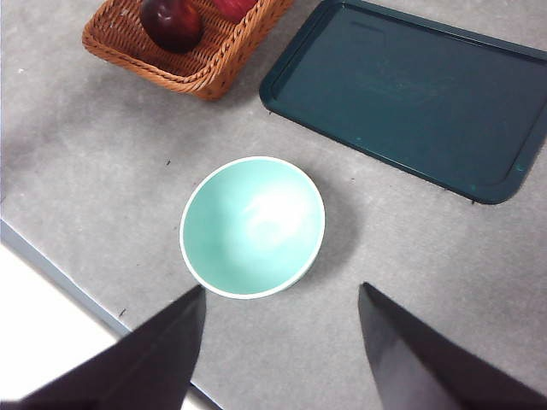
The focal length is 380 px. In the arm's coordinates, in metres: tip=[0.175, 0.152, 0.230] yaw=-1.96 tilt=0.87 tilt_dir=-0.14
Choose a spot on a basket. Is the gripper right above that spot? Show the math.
Basket: at (184, 53)
Going straight down, the gripper lands at: (353, 355)
Error right in the image ≈ -0.169 m
Error up in the image ≈ 0.336 m
Image right, in the arm's axes = (cos(yaw), sin(yaw)) = (cos(-1.96), sin(-1.96)) = (-0.379, -0.925)
Image up, in the arm's axes = (-sin(yaw), cos(yaw)) = (0.925, -0.379)
Move = error right × image right + error up × image up = -0.169 × (-0.379, -0.925) + 0.336 × (0.925, -0.379) = (0.375, 0.029) m
Target = tip + move = (0.175, 0.152) + (0.375, 0.029) = (0.550, 0.181) m
Length of the move = √(0.375² + 0.029²) = 0.376 m
Lined up (within 0.02 m)? 0.376 ≥ 0.02, so no
